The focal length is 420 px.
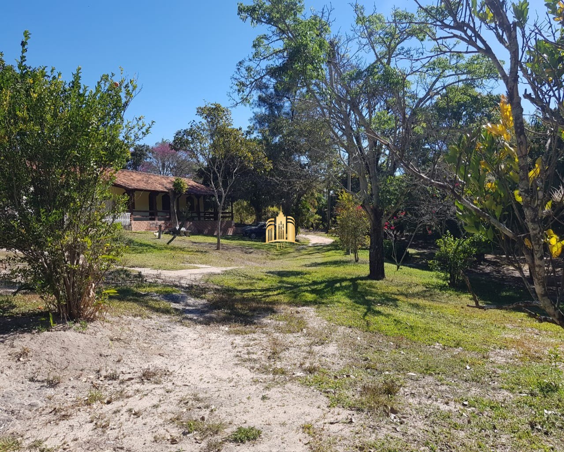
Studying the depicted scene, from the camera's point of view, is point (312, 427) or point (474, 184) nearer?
point (474, 184)

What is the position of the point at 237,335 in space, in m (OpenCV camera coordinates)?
(-0.70, 1.72, 6.66)

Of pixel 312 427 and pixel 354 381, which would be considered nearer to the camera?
pixel 312 427

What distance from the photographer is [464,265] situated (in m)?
13.7

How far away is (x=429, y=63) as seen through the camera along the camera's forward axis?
38.7ft

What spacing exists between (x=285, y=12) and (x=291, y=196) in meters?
23.0

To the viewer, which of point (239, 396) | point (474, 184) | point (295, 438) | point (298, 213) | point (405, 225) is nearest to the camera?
point (474, 184)

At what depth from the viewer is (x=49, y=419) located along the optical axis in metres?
3.71

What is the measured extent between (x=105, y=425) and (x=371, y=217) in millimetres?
11287

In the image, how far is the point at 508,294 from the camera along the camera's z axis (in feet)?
44.7

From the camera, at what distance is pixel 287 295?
10492 millimetres

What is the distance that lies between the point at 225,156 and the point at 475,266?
13.9m

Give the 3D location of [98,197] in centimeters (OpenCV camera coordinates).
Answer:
(-249, -38, 577)

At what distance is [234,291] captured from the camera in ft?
33.9

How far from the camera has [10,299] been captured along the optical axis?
677 centimetres

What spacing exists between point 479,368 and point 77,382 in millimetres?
4796

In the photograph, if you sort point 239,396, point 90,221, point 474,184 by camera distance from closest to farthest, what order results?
point 474,184 → point 239,396 → point 90,221

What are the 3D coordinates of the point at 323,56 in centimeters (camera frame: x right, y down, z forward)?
(113, -463, 1160)

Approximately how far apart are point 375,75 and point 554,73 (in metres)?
9.12

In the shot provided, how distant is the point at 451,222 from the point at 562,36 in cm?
2220

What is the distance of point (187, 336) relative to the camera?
6484 mm

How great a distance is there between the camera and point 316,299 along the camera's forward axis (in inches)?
392

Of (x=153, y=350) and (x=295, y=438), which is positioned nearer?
(x=295, y=438)
